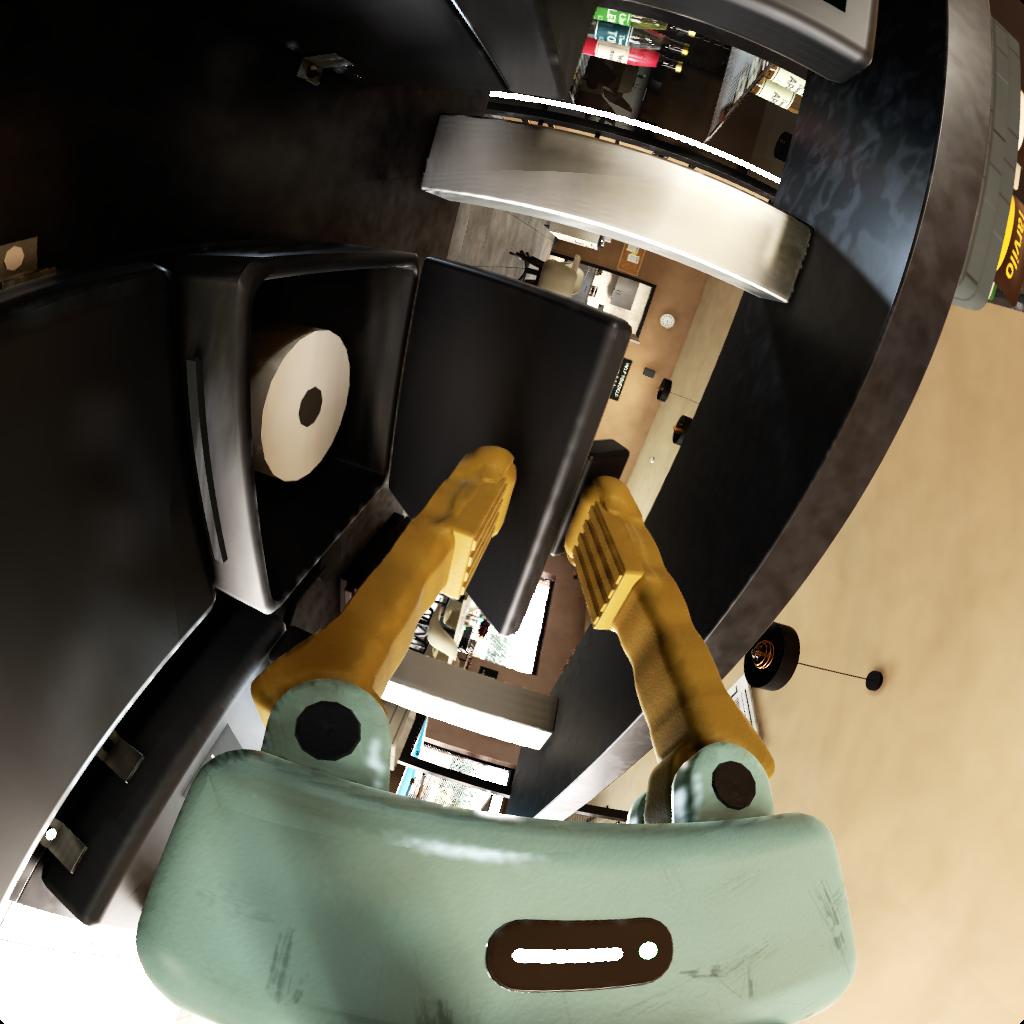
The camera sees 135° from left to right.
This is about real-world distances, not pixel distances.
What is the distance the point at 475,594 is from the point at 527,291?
0.11m

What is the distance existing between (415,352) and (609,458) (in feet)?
0.32

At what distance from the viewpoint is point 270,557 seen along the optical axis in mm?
155

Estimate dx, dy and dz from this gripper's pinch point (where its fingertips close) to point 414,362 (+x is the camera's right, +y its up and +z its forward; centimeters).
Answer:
(-5.1, 6.1, 4.1)

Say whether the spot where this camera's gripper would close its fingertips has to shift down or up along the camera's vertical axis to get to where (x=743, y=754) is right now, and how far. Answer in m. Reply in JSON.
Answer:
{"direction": "down", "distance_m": 0.046}

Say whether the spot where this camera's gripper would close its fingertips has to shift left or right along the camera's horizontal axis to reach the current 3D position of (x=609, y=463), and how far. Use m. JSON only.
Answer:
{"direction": "right", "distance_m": 0.021}

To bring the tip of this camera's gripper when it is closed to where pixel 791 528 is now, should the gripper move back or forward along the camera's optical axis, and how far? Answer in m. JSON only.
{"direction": "forward", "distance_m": 0.080}

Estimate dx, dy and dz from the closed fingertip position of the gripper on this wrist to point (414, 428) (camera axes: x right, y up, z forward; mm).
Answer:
(-52, 34, 50)

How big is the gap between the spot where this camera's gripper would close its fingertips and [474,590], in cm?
5.4

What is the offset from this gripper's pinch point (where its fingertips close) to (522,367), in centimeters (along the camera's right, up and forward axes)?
(-0.6, 4.0, -1.1)

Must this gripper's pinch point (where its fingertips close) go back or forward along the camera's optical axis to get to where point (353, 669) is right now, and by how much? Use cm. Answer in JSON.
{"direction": "back", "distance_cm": 7.3}

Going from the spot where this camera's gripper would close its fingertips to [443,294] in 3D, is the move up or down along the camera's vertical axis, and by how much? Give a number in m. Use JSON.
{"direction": "up", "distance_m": 0.080}

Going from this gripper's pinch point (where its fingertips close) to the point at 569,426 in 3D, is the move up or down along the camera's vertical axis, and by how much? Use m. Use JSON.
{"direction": "up", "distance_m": 0.020}

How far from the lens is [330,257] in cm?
10.3

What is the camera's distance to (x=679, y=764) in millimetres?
65

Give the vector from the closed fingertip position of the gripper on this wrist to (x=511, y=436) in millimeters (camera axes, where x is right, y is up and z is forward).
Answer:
(-9, 21, -1)

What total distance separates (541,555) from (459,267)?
4.22 inches

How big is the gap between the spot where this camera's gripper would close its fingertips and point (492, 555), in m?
0.03

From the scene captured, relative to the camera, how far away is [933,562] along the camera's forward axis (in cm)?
139.1

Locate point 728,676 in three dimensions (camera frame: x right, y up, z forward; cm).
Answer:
(174.2, -132.4, 303.2)
